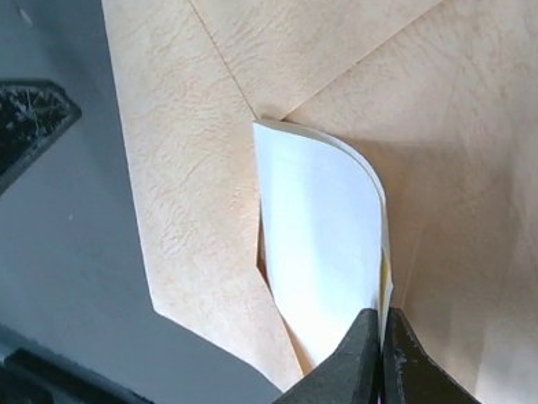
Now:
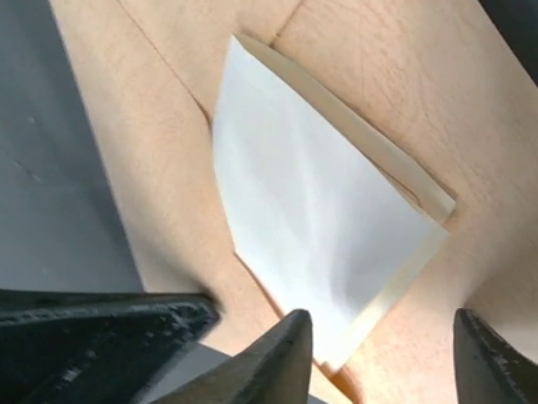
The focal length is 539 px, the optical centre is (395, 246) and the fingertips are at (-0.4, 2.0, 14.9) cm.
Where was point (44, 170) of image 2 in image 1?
[34, 7]
